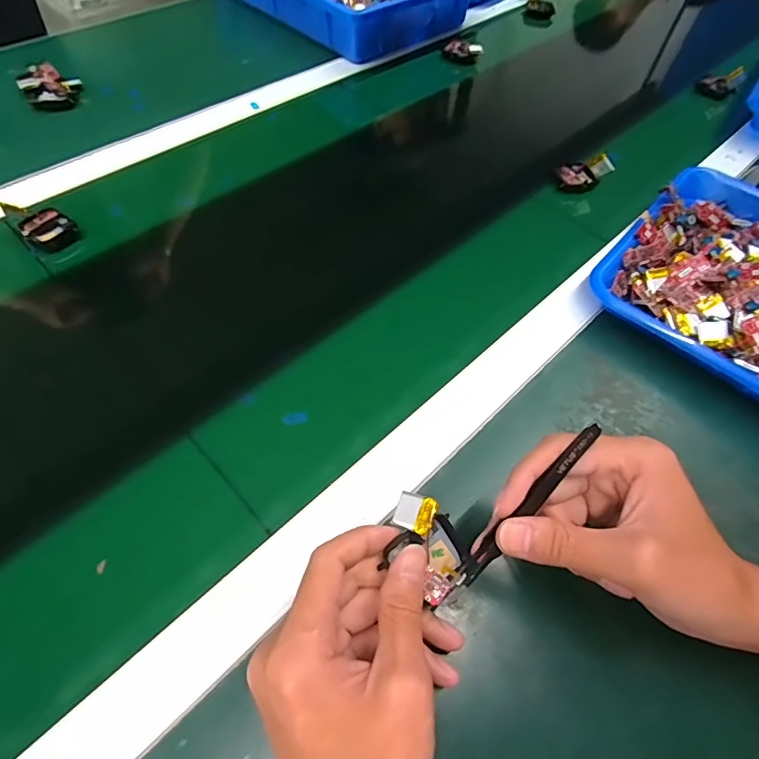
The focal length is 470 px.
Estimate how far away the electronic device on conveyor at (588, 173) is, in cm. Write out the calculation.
Edges: (557, 185), (614, 167)
True size ≈ 6.4 cm
Size in pixels = √((614 − 557)² + (185 − 167)²) = 60 px
Distance = focal length × true size / size in pixels = 470 × 6.4 / 60 = 50.1 cm
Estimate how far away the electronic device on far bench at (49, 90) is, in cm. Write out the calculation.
Edges: (16, 85), (83, 85)
True size ≈ 7.9 cm
Size in pixels = 83 − 16 = 67 px
Distance = focal length × true size / size in pixels = 470 × 7.9 / 67 = 55.4 cm
